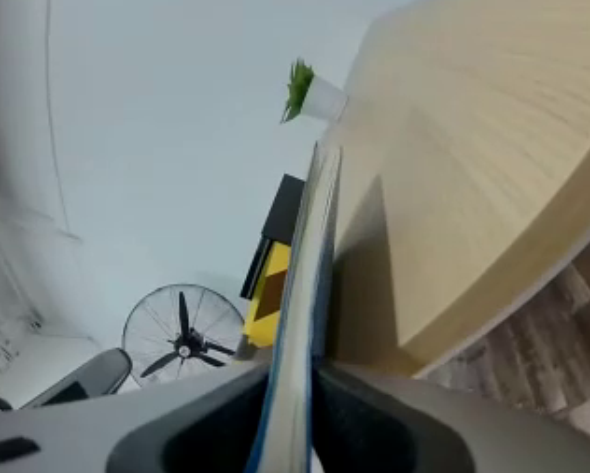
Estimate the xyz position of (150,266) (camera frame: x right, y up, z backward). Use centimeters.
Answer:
(-91.4, -19.6, -168.1)

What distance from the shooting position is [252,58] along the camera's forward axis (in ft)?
2.899

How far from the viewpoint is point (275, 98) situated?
0.964 meters

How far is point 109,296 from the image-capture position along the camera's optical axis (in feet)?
6.613

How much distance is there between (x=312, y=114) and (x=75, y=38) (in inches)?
45.30

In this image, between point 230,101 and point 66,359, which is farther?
point 66,359

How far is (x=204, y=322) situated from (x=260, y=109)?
1214 mm

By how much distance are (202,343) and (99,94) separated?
1.406m

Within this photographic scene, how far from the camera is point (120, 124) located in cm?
110.7

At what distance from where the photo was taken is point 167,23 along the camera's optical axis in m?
0.826

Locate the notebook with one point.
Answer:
[309,262]

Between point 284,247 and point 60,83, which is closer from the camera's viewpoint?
point 284,247

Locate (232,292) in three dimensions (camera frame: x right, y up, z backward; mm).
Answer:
(-382, -345, -1701)

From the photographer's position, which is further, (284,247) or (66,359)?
(66,359)

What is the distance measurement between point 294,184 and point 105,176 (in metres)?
1.194

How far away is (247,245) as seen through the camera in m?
1.439

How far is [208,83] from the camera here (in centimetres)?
95.6

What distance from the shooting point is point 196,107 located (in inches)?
40.28
